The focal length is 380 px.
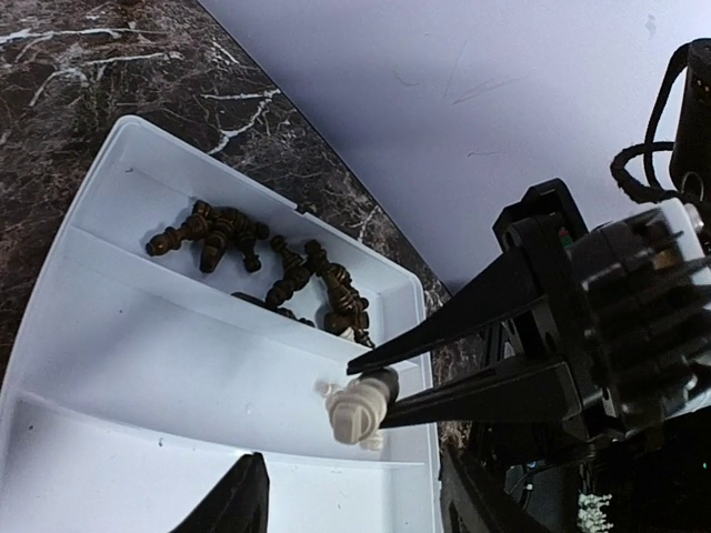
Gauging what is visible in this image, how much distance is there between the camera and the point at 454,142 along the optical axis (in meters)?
0.434

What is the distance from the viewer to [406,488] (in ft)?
0.826

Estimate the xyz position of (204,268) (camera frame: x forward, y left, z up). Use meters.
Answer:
(0.223, 0.086, 0.000)

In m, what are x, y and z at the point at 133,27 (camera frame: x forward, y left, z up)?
(0.270, 0.199, 0.226)

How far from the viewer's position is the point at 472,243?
498 mm

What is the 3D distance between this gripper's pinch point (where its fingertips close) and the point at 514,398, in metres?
0.062

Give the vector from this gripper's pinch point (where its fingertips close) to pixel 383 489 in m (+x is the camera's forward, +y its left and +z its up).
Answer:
(0.162, -0.026, -0.113)

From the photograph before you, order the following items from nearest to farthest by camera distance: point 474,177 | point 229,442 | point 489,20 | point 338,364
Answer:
point 229,442, point 338,364, point 489,20, point 474,177

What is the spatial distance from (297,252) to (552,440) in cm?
30.1

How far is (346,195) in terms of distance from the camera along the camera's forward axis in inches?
15.58

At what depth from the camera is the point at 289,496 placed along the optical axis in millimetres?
203

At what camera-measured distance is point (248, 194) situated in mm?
247

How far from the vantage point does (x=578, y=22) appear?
0.993ft

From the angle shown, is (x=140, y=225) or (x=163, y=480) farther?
(x=140, y=225)

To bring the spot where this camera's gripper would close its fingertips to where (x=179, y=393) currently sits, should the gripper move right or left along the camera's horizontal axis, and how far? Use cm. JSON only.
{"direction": "left", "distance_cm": 9.3}

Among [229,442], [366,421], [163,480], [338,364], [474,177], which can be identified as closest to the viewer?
[366,421]

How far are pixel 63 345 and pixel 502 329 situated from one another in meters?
0.556

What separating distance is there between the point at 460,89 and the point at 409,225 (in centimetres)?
19.7

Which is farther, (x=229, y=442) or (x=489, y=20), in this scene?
(x=489, y=20)

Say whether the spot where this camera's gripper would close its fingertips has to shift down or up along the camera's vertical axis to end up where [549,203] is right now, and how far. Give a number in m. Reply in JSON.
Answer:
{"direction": "up", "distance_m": 0.079}

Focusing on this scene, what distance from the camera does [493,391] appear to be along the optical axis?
120 mm

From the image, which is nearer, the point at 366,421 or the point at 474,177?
the point at 366,421

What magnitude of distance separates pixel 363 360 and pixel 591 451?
305 millimetres

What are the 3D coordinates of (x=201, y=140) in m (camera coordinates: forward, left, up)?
(0.281, 0.116, 0.103)

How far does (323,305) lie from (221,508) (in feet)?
0.752

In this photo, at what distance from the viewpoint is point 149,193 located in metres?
0.222

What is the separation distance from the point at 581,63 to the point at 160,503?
52.7cm
